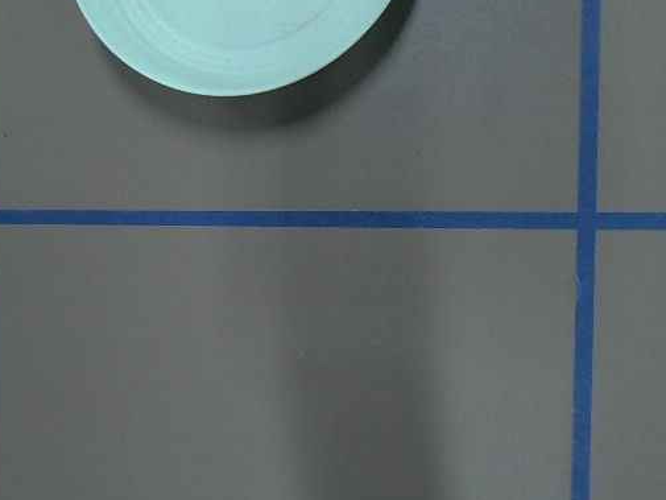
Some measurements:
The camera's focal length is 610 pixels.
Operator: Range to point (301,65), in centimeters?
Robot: Its depth is about 36.5 cm.
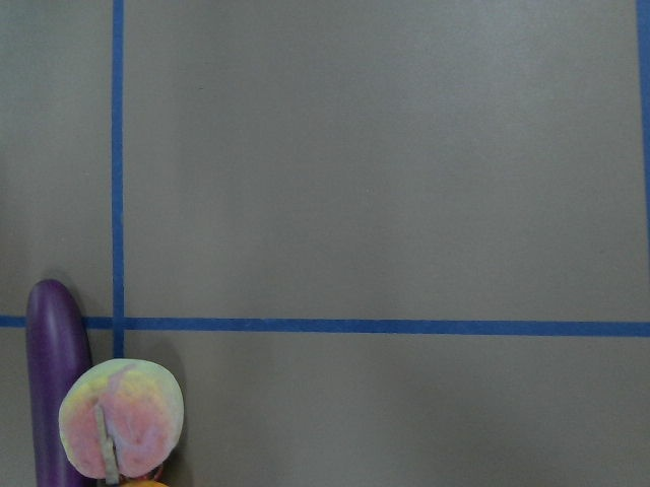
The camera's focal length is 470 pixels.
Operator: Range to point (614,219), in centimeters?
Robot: Its depth is about 31.9 cm.
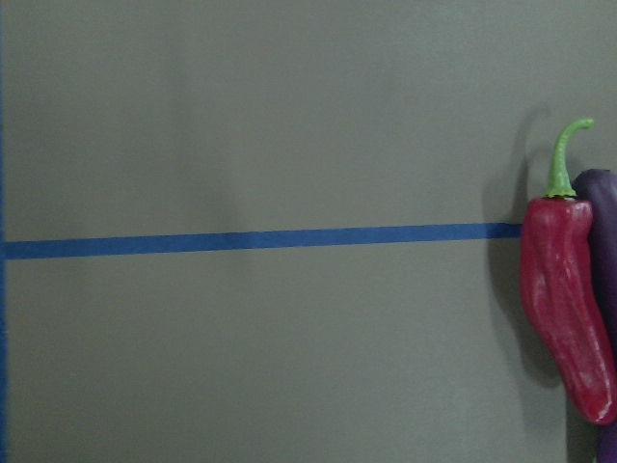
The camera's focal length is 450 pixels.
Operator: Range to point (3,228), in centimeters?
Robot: Its depth is about 25.6 cm.
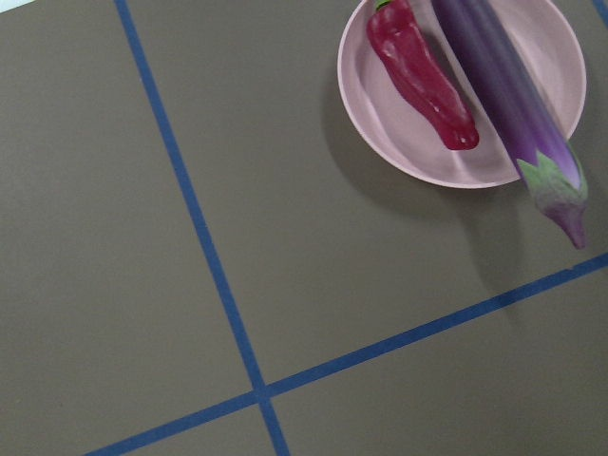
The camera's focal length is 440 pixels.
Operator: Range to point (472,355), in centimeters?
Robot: Its depth is about 35.2 cm.
